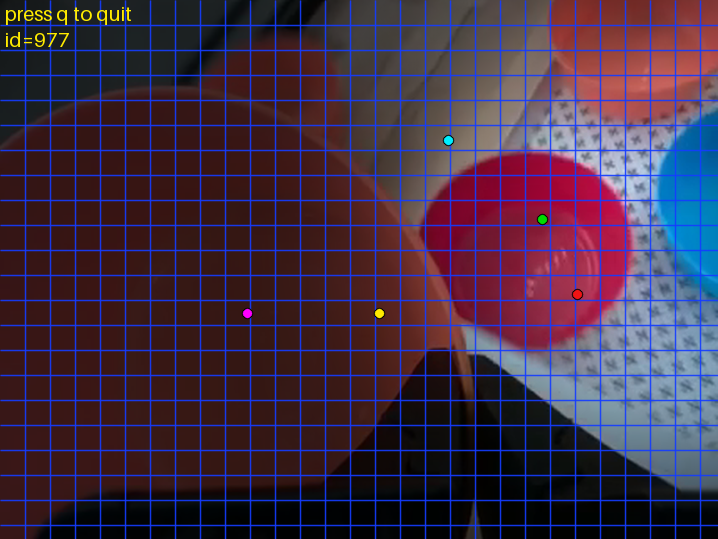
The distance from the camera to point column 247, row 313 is 15.1 cm.
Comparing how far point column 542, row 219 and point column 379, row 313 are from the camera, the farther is point column 542, row 219.
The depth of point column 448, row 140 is 39.0 cm.
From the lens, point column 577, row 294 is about 31.6 cm away.
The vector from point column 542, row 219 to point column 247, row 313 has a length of 24.4 cm.
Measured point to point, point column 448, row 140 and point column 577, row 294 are 14.7 cm apart.
